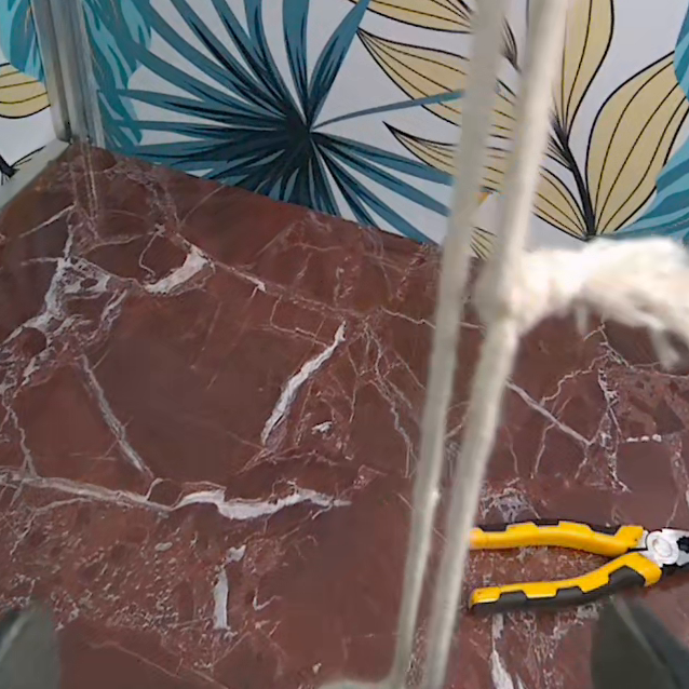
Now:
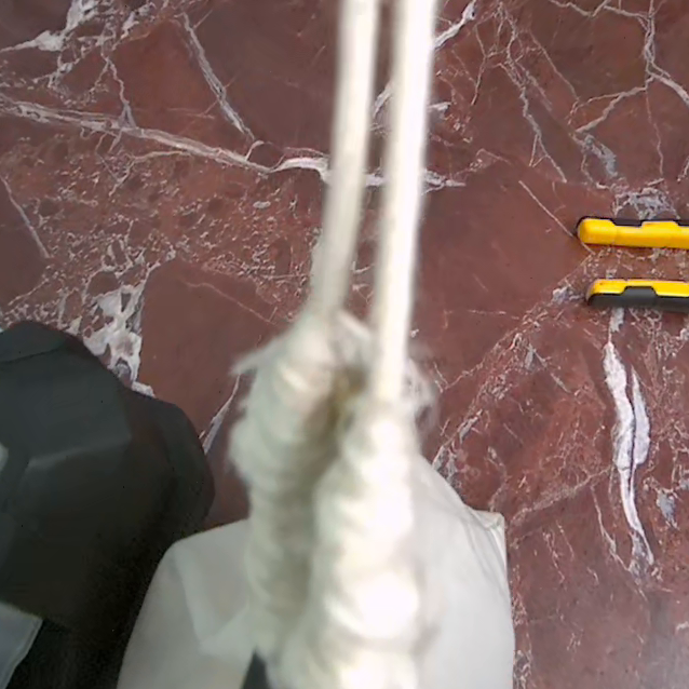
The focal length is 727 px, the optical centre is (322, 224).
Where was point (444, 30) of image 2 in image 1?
[320, 353]
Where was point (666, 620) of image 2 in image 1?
out of view
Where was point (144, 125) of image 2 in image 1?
[45, 474]
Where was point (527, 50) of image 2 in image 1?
[392, 365]
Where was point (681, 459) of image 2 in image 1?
out of view
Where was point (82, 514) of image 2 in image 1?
out of view
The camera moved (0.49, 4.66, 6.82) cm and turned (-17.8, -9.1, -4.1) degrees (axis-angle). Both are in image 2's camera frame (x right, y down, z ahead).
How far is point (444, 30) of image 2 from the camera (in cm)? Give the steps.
In image 1: (320, 353)
Lens distortion: small, but non-square pixels can throw off triangulation
Estimated depth ≈ 51.7 cm
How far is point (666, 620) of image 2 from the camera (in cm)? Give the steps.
In image 1: out of view, so can't triangulate
Estimated depth ≈ 32.5 cm
